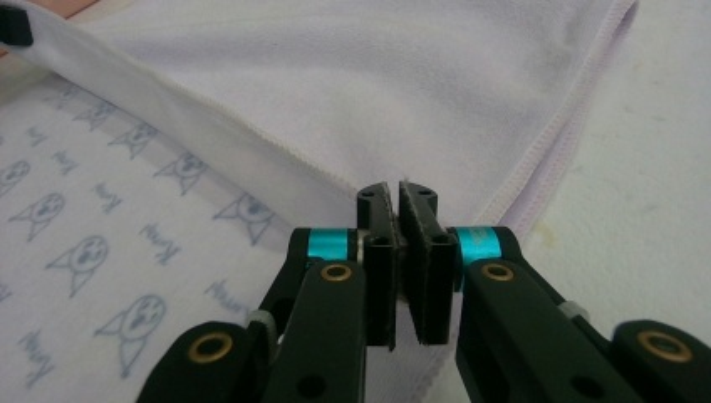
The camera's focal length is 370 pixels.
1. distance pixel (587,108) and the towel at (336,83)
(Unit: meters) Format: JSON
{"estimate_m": 0.122}
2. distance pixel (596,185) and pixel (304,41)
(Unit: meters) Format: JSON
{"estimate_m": 0.179}
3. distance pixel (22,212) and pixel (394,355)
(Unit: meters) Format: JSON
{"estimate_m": 0.220}
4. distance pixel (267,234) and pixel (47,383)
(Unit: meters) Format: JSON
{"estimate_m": 0.095}
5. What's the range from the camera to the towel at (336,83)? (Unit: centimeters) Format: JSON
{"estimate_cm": 19.9}
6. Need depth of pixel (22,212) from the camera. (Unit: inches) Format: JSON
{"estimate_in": 7.8}
